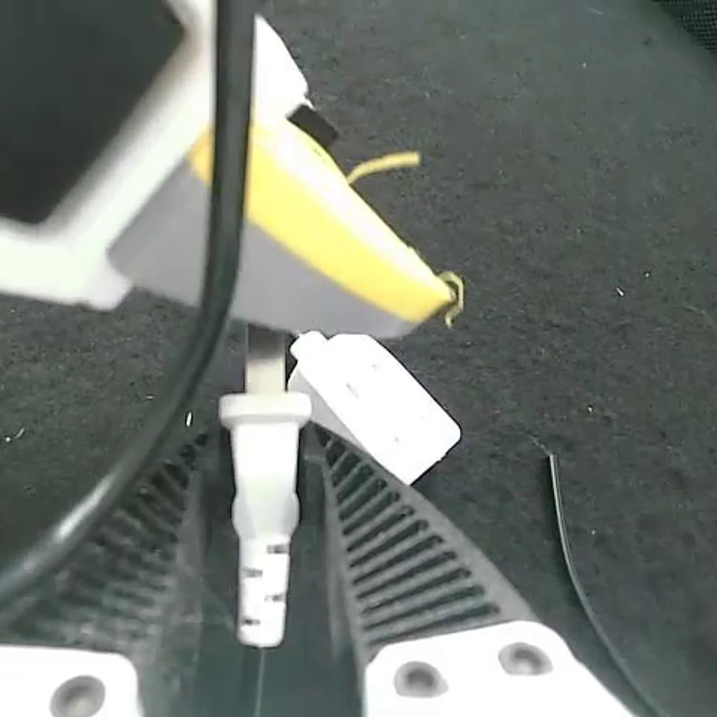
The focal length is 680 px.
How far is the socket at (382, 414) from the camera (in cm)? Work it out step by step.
Physical size ≈ 5.5 cm
Endpoints: (297, 338), (434, 462)
Size in the image = √((434 − 297)² + (462 − 338)²) = 185 px
Depth = focal length × physical size ÷ size in the image = 680 × 5.5 ÷ 185 = 20.2 cm
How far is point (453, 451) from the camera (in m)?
0.218
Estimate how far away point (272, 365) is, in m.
0.126
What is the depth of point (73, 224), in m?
0.086
